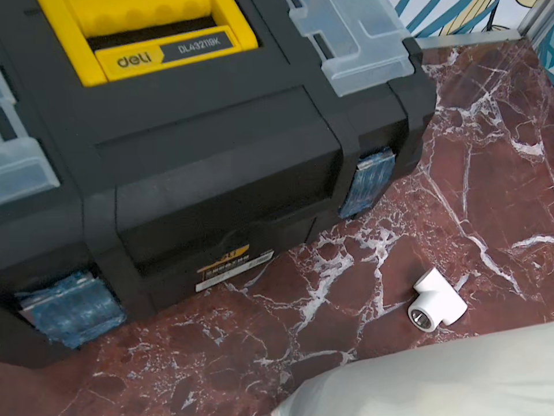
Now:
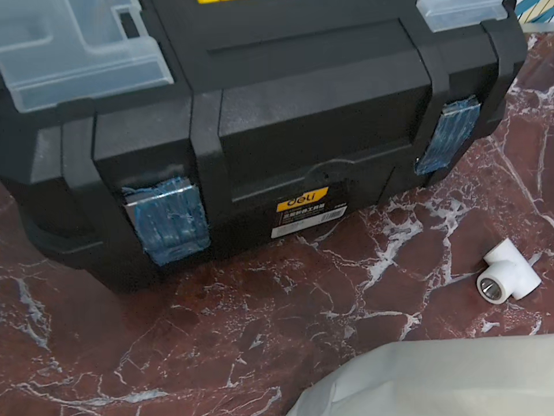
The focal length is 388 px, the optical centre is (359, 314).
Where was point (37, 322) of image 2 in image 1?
out of view
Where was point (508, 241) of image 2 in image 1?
[435, 268]
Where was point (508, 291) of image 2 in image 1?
[437, 320]
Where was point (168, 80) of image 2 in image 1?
[54, 183]
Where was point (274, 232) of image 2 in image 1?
[198, 287]
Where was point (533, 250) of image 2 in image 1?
[460, 272]
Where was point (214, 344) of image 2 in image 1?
[143, 408]
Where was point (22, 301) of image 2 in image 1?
out of view
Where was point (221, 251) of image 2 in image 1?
[143, 314]
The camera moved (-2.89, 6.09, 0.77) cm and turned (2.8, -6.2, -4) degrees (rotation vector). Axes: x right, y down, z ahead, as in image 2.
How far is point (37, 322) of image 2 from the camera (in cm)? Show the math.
Match in image 1: out of view, so can't triangulate
Depth ≈ 33.7 cm
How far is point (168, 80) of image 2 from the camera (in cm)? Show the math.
Match in image 1: (54, 183)
Lens distortion: small, but non-square pixels can throw off triangulation
Depth ≈ 22.8 cm
